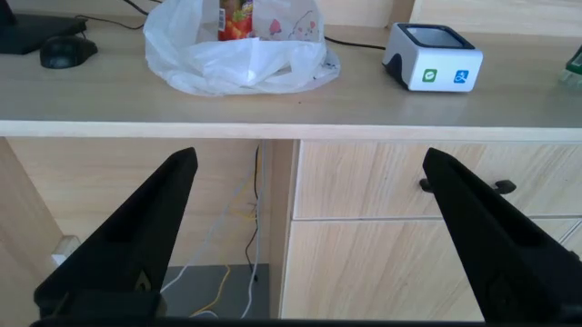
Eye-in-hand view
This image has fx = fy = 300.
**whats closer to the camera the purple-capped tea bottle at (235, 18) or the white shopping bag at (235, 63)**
The white shopping bag.

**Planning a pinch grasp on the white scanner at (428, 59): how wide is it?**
Approx. 0.130 m.

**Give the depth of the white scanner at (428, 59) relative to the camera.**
Approx. 0.381 m.

